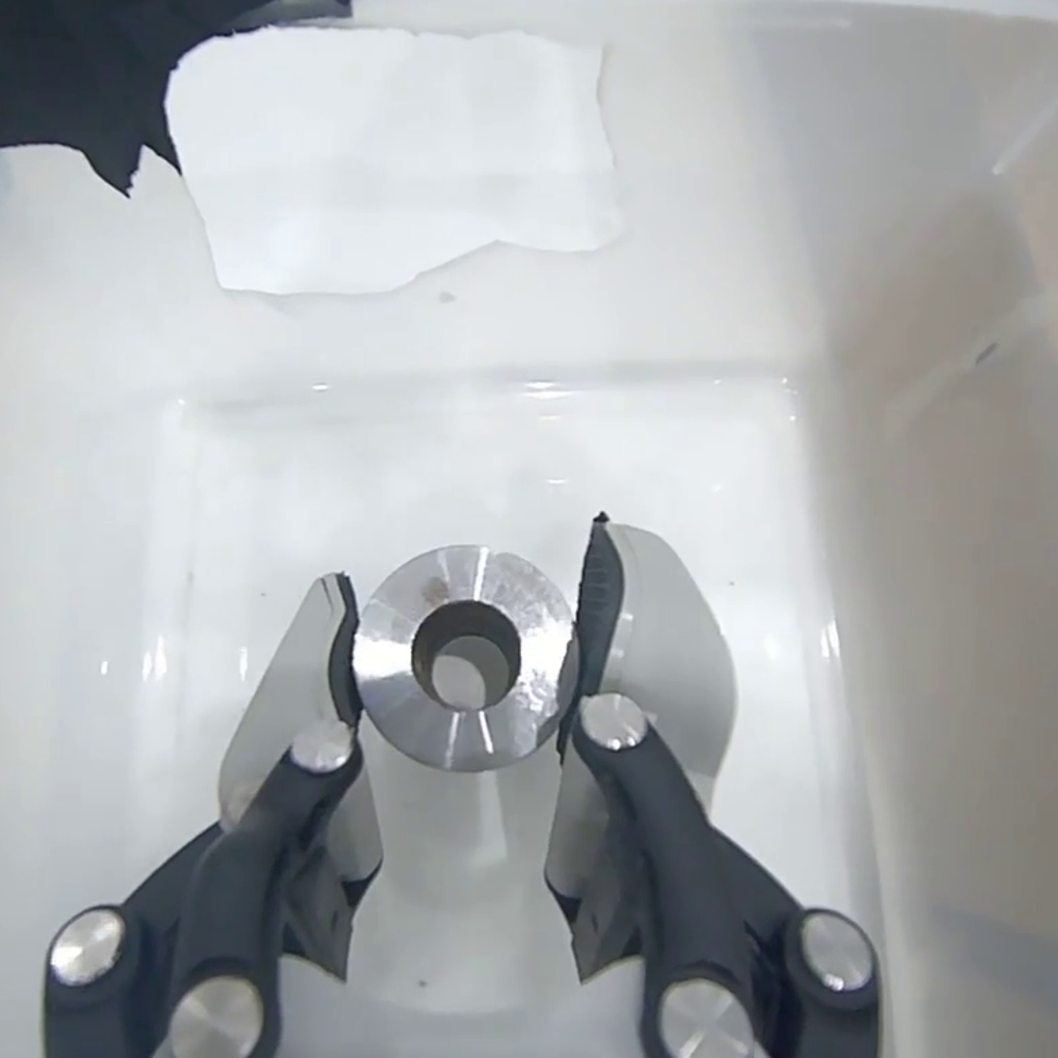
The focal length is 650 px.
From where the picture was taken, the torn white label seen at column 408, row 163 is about 0.106 metres away.
